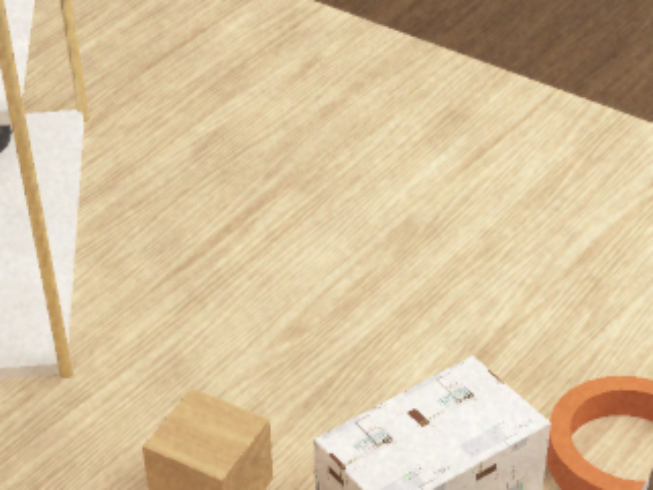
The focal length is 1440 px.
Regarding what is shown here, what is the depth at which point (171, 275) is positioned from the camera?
107.7 centimetres

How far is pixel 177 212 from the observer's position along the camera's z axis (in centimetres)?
113.5

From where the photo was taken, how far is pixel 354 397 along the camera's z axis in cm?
97.9

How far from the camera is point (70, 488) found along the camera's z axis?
36.17 inches

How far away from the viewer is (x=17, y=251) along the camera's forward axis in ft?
3.564

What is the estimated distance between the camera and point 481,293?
3.468 ft

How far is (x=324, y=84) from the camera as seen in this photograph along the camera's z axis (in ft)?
4.154
